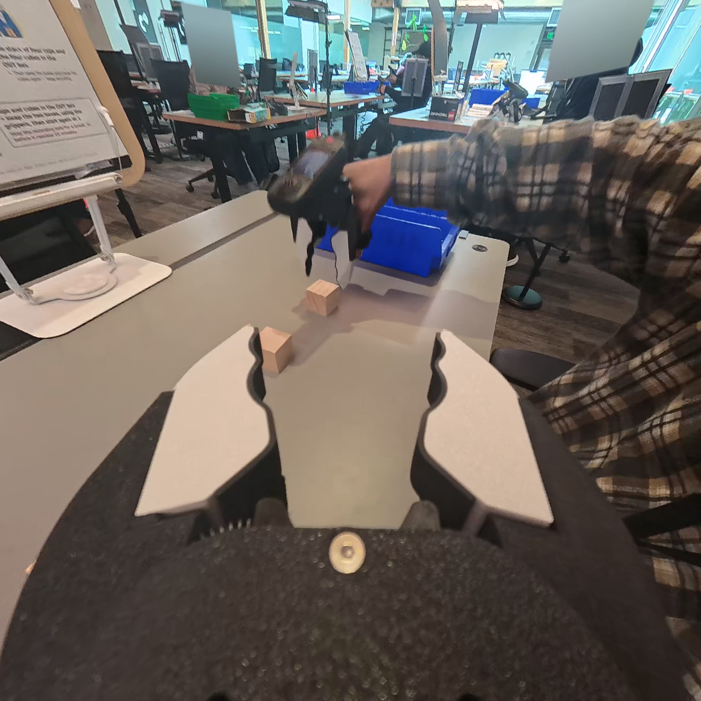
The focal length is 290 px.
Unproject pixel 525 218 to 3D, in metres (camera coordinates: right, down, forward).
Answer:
(0.221, -0.167, 0.371)

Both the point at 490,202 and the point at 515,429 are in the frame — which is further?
the point at 490,202

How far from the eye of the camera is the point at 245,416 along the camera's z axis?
79 millimetres

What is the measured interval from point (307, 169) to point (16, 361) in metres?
0.446

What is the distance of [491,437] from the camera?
7.5 centimetres

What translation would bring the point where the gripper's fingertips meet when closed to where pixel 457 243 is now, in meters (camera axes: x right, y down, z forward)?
(0.257, -0.246, 0.559)

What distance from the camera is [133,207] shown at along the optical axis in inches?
108.23

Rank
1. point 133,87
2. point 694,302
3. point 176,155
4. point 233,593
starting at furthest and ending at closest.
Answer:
point 176,155 > point 133,87 > point 694,302 > point 233,593

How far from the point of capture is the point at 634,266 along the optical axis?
34.2 cm

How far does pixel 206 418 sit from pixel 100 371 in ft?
1.351

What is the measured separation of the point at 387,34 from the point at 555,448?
23.968 ft

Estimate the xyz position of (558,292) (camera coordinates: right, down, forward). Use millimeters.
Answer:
(1384, -383, 1958)

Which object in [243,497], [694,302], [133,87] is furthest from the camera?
[133,87]

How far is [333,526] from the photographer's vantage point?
0.858 feet

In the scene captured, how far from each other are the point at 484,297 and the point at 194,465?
0.563 m

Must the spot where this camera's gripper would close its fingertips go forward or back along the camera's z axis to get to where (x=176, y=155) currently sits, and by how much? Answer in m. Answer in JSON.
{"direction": "forward", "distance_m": 3.984}

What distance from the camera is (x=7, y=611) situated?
213 millimetres

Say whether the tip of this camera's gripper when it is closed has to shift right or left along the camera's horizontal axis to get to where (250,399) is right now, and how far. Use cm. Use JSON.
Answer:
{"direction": "left", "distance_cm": 2.8}

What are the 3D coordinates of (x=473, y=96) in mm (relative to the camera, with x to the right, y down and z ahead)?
(885, -1826, 2111)

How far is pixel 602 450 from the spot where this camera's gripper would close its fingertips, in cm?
31.6

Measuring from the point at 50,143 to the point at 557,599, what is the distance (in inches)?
24.47

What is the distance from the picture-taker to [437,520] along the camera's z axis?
0.188 ft

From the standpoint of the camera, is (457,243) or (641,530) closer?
(641,530)

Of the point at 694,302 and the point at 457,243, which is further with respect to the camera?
the point at 457,243

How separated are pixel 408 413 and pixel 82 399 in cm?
38.5

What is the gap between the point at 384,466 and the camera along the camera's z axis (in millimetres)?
303

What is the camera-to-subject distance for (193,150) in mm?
2746
